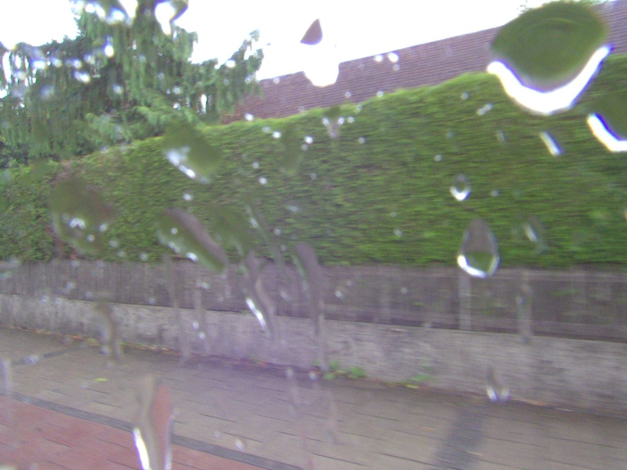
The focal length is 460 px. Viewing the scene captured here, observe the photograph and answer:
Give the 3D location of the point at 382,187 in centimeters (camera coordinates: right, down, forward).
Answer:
(62, -41, 426)

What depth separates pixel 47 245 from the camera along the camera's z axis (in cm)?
674

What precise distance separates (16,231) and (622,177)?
7999mm

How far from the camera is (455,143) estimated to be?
13.1 feet

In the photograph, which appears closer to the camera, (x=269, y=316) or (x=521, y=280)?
(x=521, y=280)

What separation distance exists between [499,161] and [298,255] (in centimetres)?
205

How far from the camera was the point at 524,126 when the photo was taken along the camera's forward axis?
12.4 feet

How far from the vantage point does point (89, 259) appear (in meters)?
6.36

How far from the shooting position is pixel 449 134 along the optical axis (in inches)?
159

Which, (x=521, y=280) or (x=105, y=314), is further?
(x=105, y=314)

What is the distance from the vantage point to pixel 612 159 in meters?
3.51

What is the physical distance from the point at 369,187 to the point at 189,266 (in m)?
2.50

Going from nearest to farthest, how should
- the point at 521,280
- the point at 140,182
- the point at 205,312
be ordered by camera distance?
the point at 521,280 → the point at 205,312 → the point at 140,182

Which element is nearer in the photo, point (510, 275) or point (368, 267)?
point (510, 275)

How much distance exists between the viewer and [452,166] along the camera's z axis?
13.1ft

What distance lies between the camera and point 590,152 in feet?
11.7

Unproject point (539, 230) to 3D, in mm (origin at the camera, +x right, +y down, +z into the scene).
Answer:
(1764, -33, 3689)

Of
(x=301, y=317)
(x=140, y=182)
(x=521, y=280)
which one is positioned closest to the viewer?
(x=521, y=280)

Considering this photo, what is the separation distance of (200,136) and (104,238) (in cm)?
204

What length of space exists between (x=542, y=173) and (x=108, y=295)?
5.44 meters

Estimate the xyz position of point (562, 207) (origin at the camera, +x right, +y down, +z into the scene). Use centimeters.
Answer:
(191, -20, 363)

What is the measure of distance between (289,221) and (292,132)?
893mm

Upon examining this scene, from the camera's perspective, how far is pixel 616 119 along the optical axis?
3.50m
